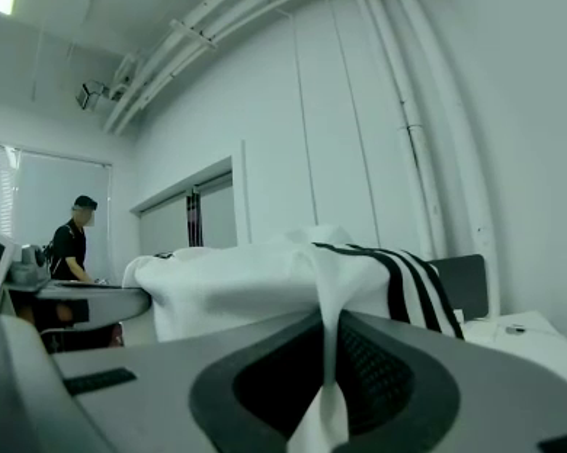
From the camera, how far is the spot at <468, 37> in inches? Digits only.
22.4
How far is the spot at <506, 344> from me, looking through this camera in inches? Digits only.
14.9
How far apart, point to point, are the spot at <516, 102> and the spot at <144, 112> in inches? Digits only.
145.2
